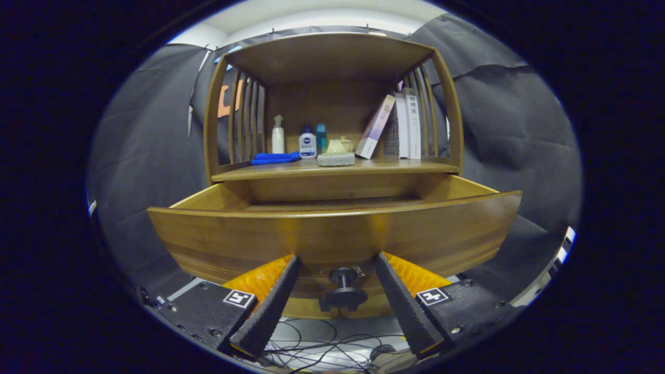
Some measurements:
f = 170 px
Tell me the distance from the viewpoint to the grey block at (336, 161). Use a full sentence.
The z-distance from the camera to the grey block at (336, 161) is 30.6 cm.

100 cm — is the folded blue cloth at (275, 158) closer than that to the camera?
Yes

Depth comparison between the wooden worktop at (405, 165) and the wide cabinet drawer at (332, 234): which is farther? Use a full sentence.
Comparing the wooden worktop at (405, 165) with the wide cabinet drawer at (332, 234), the object at greater depth is the wooden worktop.

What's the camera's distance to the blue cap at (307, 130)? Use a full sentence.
The blue cap at (307, 130) appears at a camera distance of 55.6 cm.

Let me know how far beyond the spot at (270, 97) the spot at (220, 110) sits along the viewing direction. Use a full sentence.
In this image, the spot at (220, 110) is behind the spot at (270, 97) by roughly 22.3 cm.

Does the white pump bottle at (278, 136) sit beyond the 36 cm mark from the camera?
Yes

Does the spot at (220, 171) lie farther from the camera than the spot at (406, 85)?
No

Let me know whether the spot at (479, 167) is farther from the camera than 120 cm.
No

